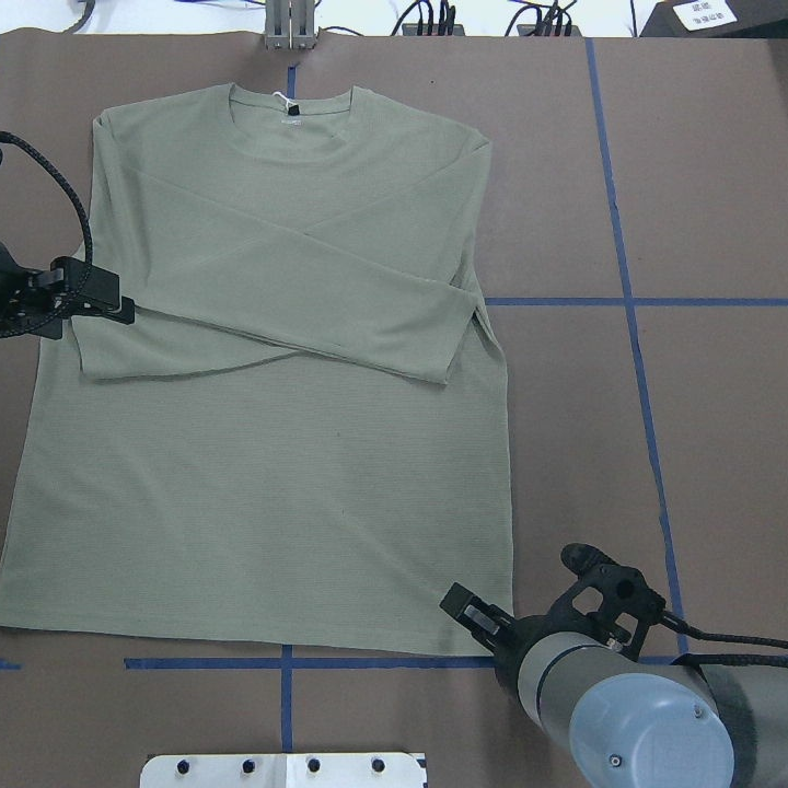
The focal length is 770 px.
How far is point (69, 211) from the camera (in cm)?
94.3
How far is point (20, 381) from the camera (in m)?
0.859
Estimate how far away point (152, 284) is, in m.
0.895
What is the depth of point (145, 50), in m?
1.029
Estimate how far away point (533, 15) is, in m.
1.177
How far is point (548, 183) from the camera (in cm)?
96.7
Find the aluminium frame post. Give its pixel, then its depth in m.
(289, 24), 0.989 m
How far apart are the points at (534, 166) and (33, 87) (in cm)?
65.8
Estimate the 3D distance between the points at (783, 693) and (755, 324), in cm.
56.1
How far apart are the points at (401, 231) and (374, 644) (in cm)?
48.0
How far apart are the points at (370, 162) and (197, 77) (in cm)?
26.6
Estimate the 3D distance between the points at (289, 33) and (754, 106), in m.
0.622
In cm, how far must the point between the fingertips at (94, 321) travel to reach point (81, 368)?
21.2
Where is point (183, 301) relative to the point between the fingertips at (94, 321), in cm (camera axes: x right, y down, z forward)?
4.0, -4.4, 22.6
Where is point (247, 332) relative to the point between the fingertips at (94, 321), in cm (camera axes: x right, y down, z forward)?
11.6, -0.8, 21.5
